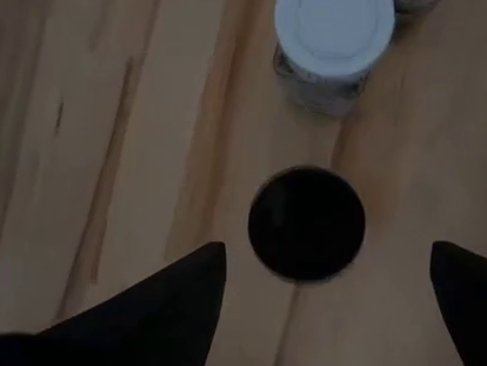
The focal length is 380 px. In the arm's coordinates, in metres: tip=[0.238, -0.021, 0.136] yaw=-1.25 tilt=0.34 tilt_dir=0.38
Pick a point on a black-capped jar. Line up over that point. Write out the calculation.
Black-capped jar: at (306, 224)
Where the gripper would land: (328, 247)
Gap right in the image: about -0.008 m
Gap up in the image: about 0.008 m
Image right, in the arm's axes = (cos(yaw), sin(yaw)) = (cos(-1.25), sin(-1.25)) = (0.315, -0.949)
Image up, in the arm's axes = (-sin(yaw), cos(yaw)) = (0.949, 0.315)
Move = gap right * image right + gap up * image up = -0.008 * (0.315, -0.949) + 0.008 * (0.949, 0.315) = (0.005, 0.010) m
Goal = tip + move = (0.238, -0.021) + (0.005, 0.010) = (0.243, -0.011) m
Length of the move = sqrt(0.005^2 + 0.010^2) = 0.011 m
Already lined up (within 0.02 m)? 0.011 < 0.02, so yes
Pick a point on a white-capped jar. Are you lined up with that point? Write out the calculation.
White-capped jar: at (333, 33)
Where the gripper would land: (328, 247)
Gap right in the image: about 0.002 m
Gap up in the image: about 0.080 m
Image right, in the arm's axes = (cos(yaw), sin(yaw)) = (cos(-1.25), sin(-1.25)) = (0.315, -0.949)
Image up, in the arm's axes = (-sin(yaw), cos(yaw)) = (0.949, 0.315)
Move = gap right * image right + gap up * image up = 0.002 * (0.315, -0.949) + 0.080 * (0.949, 0.315) = (0.077, 0.023) m
Goal = tip + move = (0.238, -0.021) + (0.077, 0.023) = (0.315, 0.002) m
Length of the move = sqrt(0.077^2 + 0.023^2) = 0.080 m
Lined up (within 0.02 m)? 0.080 >= 0.02, so no
